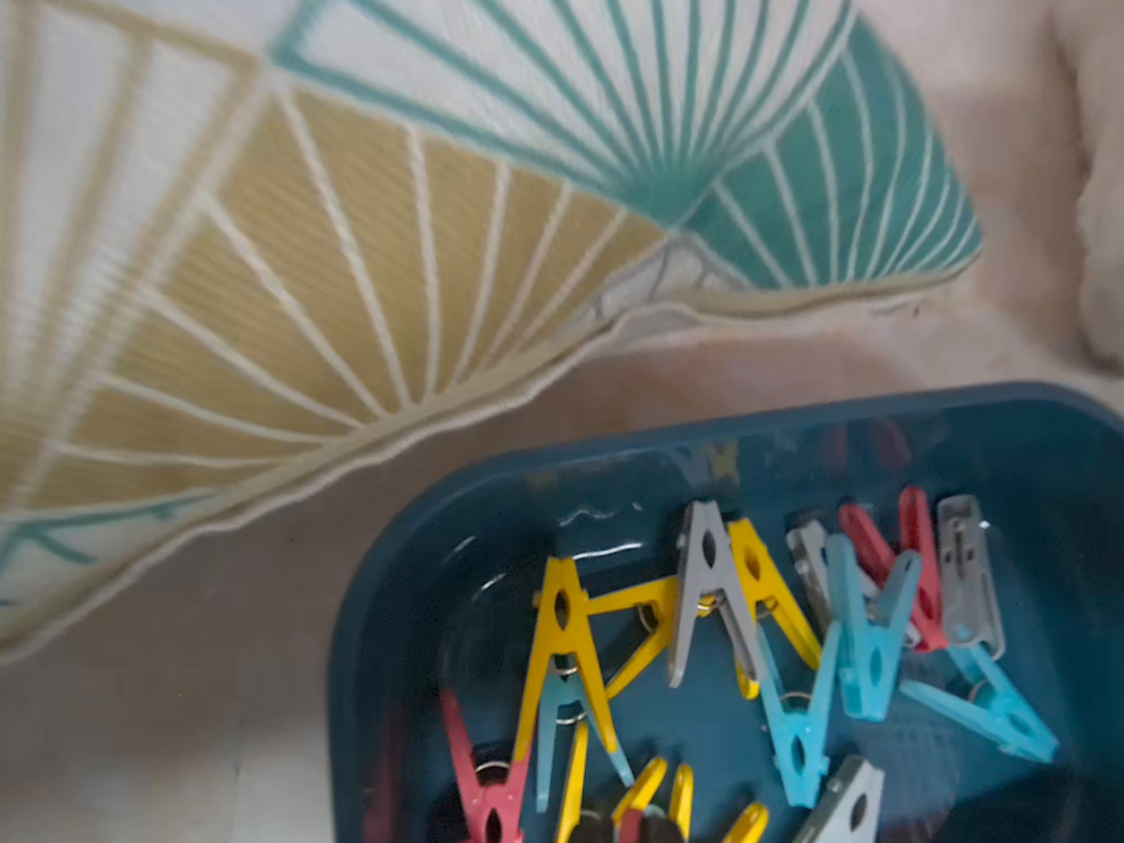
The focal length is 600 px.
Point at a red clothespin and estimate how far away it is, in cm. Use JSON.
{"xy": [488, 802], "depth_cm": 17.9}
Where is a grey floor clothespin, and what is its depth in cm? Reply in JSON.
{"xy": [835, 839], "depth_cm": 19.4}
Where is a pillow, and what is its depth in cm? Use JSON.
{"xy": [183, 238], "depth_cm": 8.7}
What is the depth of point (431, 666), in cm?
18.8
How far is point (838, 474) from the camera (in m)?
0.215
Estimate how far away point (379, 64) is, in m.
0.089
